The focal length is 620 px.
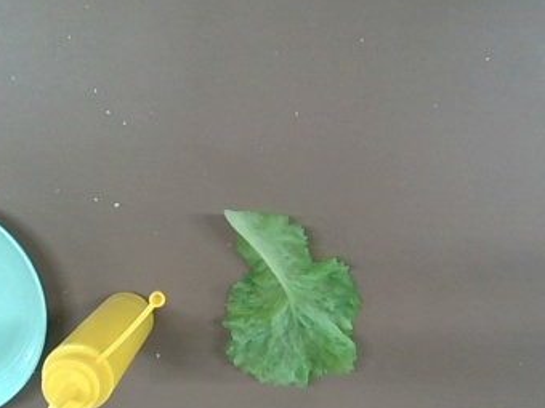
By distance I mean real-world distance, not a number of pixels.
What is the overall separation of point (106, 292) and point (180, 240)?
0.08m

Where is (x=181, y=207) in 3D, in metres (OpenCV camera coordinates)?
(-0.076, 0.003, 0.523)

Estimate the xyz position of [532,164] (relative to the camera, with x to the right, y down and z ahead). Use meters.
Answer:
(0.216, -0.033, 0.519)

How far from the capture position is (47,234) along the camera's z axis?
0.53 m

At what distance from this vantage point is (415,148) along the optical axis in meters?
0.52

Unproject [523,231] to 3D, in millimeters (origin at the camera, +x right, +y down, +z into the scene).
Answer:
(212, 23, 526)

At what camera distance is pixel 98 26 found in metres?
0.51

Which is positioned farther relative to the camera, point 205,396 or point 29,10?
point 205,396

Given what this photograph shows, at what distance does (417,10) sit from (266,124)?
15.0 centimetres

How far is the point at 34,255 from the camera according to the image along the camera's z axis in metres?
0.53

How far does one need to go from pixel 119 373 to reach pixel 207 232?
152 mm

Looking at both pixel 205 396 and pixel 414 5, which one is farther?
pixel 205 396

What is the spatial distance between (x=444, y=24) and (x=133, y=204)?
0.961 feet

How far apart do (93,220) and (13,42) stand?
15.7 centimetres

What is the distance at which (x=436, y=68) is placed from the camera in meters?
0.51

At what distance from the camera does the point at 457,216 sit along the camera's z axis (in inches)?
20.65

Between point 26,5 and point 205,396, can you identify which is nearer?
point 26,5

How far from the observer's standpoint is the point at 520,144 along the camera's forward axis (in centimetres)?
51.8

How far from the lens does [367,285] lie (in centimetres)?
53.2

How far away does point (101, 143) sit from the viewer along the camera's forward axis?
51.7 cm

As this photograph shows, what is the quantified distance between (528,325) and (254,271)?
244mm
